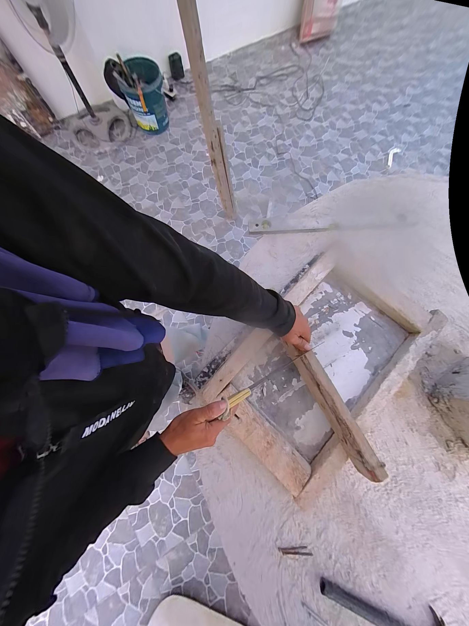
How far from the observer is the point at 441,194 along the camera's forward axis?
0.74 m

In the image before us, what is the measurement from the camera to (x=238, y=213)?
1.60 meters

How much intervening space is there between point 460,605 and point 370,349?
0.64 meters

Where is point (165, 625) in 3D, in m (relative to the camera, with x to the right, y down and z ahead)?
(-0.311, 1.399, 0.918)

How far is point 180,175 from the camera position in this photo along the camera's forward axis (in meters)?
1.67

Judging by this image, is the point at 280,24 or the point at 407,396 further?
the point at 280,24

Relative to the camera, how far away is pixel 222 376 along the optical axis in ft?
1.82

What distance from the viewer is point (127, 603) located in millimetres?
1034

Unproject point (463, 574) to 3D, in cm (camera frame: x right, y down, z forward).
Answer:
(57.5, 65.6, 51.3)

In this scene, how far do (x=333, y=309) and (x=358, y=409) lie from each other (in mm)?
283

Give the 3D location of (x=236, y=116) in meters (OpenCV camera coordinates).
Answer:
(0.012, -1.557, 1.620)

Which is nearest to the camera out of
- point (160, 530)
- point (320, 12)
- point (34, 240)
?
point (34, 240)

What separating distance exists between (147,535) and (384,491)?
4.190 ft

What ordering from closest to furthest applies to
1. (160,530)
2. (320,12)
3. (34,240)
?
(34,240)
(160,530)
(320,12)

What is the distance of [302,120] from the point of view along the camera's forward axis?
5.385ft

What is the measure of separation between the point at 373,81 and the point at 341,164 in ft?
3.08

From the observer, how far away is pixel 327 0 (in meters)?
1.44

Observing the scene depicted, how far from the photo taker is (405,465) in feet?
1.83

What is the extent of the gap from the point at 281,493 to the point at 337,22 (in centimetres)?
304.7

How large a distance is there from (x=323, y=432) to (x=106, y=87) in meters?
2.58

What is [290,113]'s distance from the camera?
5.208ft

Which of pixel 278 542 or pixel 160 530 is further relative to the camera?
pixel 160 530

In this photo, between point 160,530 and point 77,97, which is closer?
point 160,530
